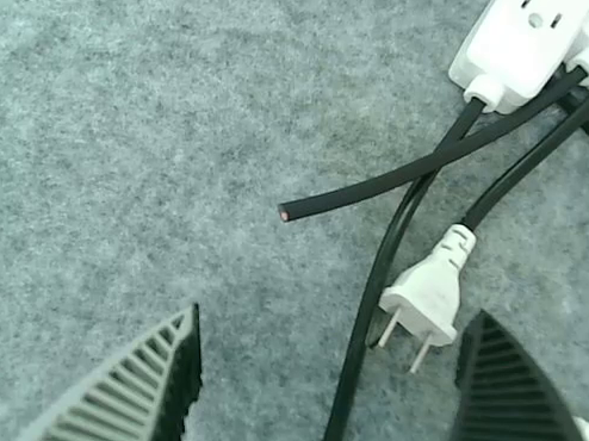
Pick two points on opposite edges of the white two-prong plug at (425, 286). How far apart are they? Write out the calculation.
Actual span ≈ 1.8 cm
Edge pixels: (395, 280), (459, 293)
Span in pixels = √((459 - 395)² + (293 - 280)²) = 65 px
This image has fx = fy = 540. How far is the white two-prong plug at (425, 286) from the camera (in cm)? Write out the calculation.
Depth = focal length · actual span / span in pixels = 540 · 1.8 / 65 = 15.0 cm
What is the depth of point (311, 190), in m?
0.157
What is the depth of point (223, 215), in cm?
15.1
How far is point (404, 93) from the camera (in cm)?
16.5
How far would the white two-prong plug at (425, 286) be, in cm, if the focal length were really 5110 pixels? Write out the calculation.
Depth = focal length · actual span / span in pixels = 5110 · 1.8 / 65 = 141.5 cm
